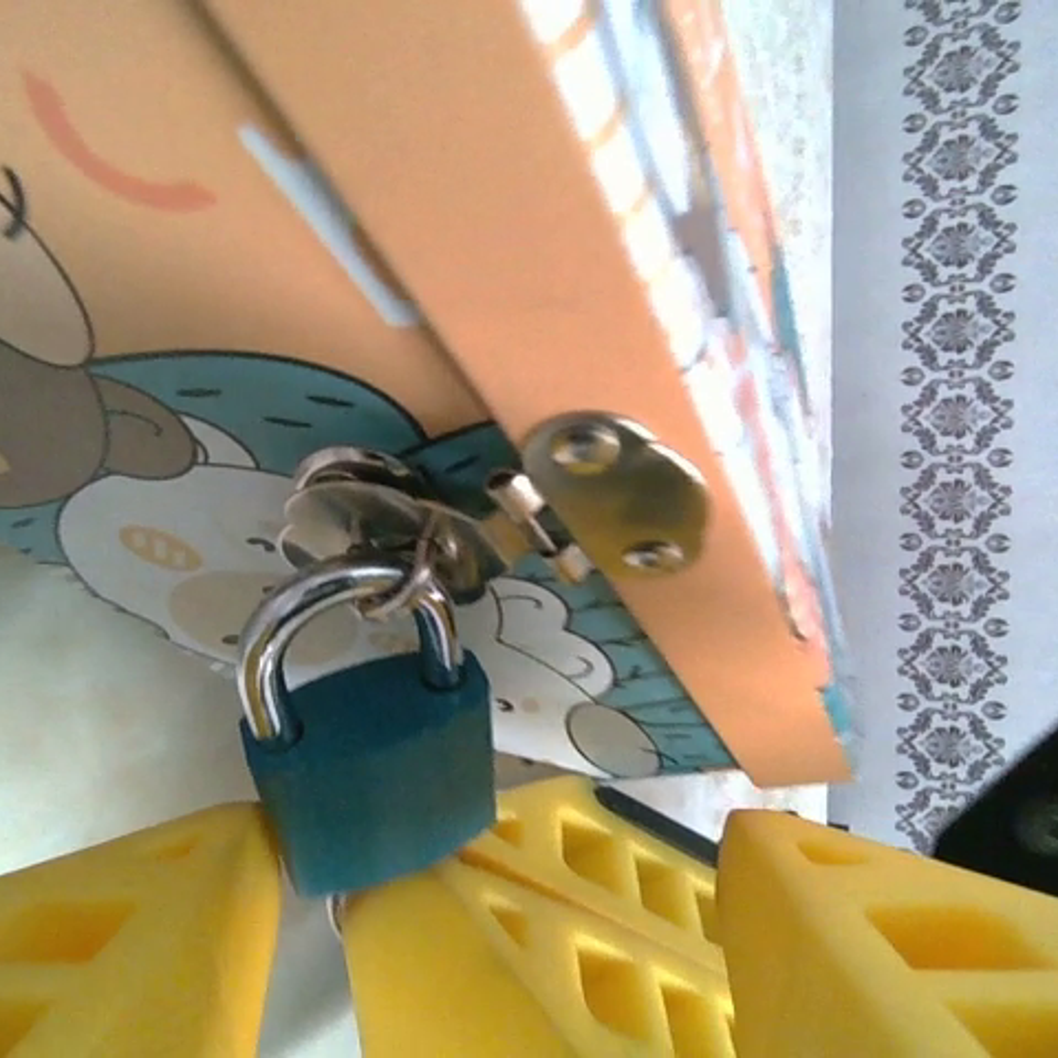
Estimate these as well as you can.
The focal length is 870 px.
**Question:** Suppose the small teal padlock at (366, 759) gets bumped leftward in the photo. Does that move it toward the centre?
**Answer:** no

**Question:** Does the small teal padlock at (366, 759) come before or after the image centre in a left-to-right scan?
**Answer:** before

